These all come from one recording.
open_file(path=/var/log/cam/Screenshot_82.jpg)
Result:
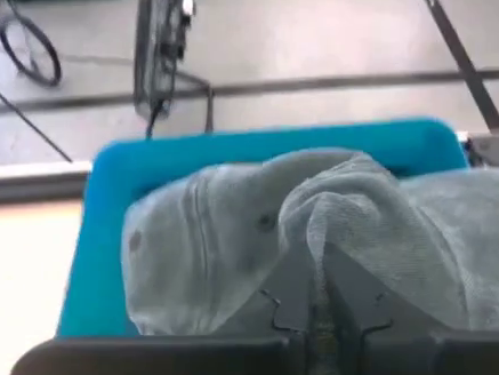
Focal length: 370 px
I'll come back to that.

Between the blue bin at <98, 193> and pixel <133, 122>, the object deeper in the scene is pixel <133, 122>.
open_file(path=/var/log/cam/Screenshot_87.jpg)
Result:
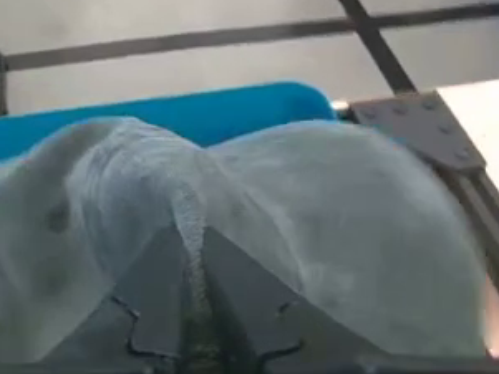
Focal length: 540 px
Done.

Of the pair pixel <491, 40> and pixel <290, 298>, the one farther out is pixel <491, 40>.
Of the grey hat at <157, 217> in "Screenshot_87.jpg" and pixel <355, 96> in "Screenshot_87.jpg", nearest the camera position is the grey hat at <157, 217> in "Screenshot_87.jpg".
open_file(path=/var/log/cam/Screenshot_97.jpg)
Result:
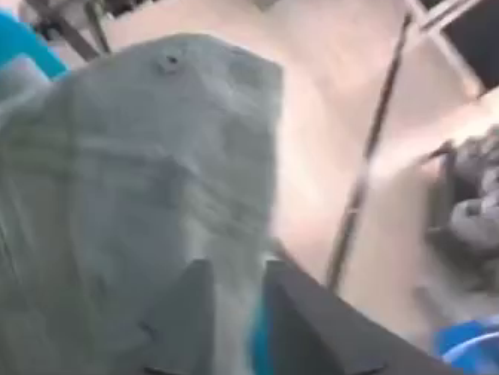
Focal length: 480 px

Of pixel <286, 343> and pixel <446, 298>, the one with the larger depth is pixel <446, 298>.
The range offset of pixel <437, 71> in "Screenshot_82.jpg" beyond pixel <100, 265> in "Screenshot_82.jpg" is 4 ft.
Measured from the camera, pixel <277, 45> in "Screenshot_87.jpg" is 5 ft away.
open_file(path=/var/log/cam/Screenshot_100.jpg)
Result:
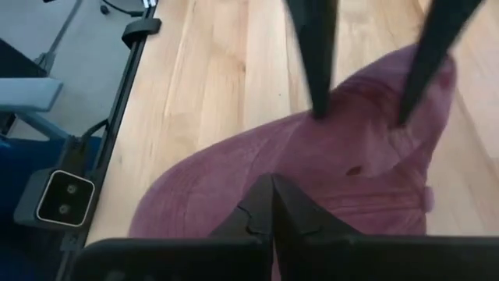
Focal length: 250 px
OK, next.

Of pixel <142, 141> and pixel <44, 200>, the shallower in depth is pixel <44, 200>.
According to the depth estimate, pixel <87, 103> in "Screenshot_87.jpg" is 5 ft from the camera.
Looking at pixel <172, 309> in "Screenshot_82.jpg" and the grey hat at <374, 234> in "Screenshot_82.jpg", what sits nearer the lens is the grey hat at <374, 234> in "Screenshot_82.jpg".
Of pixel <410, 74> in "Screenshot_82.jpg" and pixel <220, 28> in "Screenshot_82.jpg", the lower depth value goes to pixel <410, 74> in "Screenshot_82.jpg".
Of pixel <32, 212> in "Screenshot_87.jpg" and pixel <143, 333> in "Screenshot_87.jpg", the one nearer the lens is pixel <143, 333> in "Screenshot_87.jpg".
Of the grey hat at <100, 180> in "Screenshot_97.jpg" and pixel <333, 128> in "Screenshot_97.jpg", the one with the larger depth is pixel <333, 128> in "Screenshot_97.jpg".
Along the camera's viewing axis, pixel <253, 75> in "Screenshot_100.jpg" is 1 ft out.
